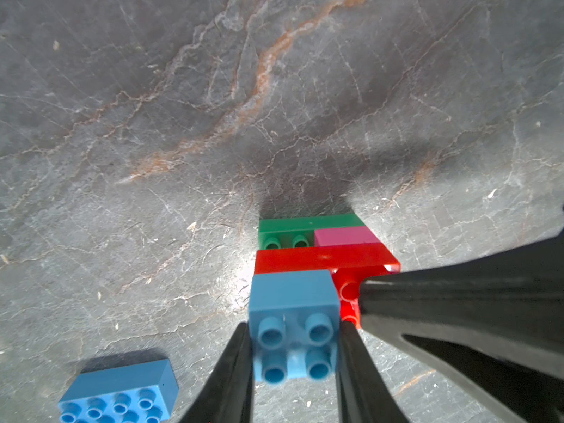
### What's the depth to the spot at x=240, y=90? Reply in plain English.
128 mm from the camera.

### what is distance of the spot at x=235, y=373 to the camera
Reply in plain English.
Roughly 70 mm.

### Need to know the nearer one: the spot at x=396, y=65 or the spot at x=167, y=268. Reply in plain English.
The spot at x=396, y=65, I think.

### What's the distance from my viewpoint to the spot at x=149, y=203? Reply in plain English.
Somewhere near 144 mm.

